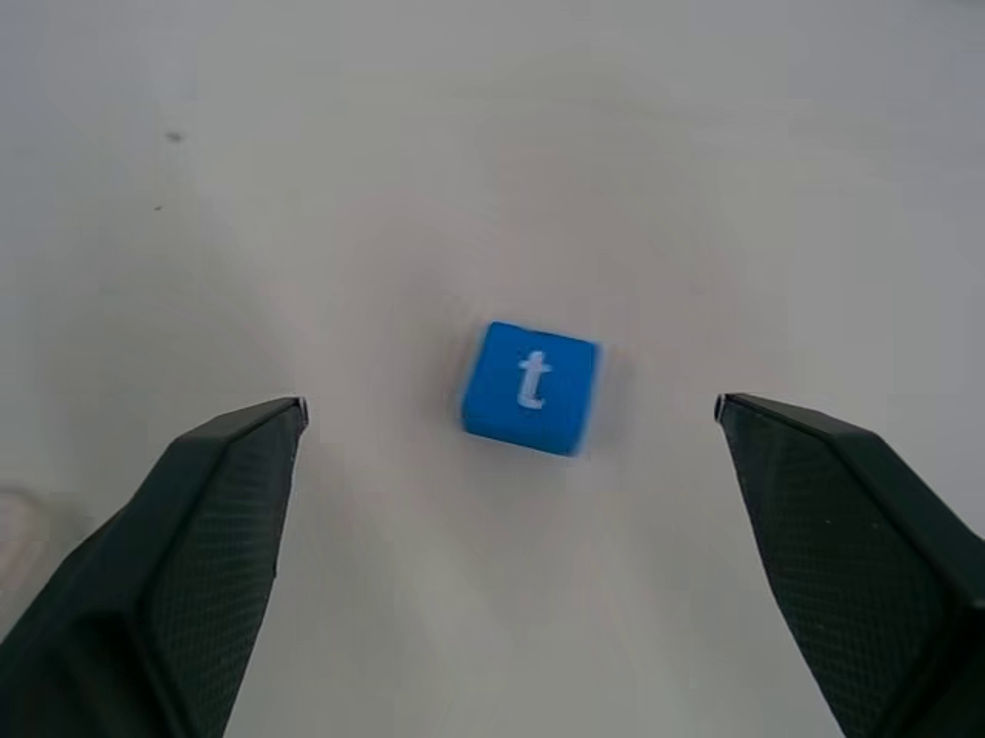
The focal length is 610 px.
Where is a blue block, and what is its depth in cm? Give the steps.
Location: (528, 395)
Endpoints: (473, 373), (589, 402)
Span in pixels = √((589 − 473)² + (402 − 373)²) = 120 px
Actual span ≈ 3.3 cm
Distance = focal length × actual span ÷ span in pixels = 610 × 3.3 ÷ 120 = 16.8 cm
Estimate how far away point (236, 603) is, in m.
0.073
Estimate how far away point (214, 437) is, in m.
0.075
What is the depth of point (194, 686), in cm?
6.3
